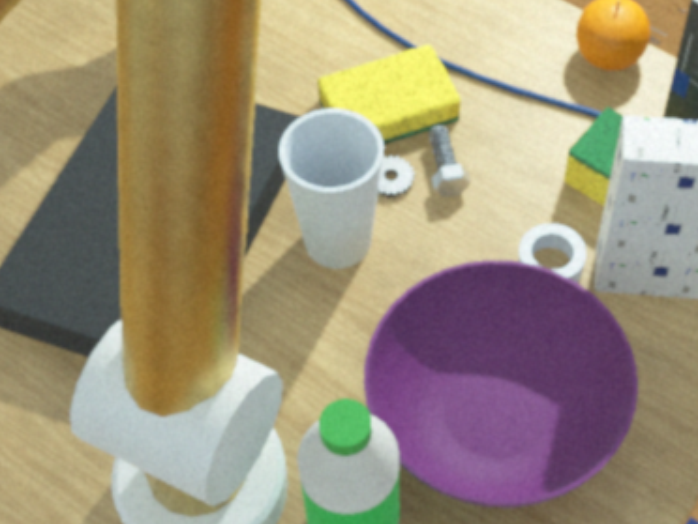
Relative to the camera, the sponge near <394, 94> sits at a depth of 1069 mm.
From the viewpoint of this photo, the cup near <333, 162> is 993 mm away.
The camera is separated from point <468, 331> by 969 mm.
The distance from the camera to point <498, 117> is 1089 mm.
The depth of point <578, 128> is 1080 mm.
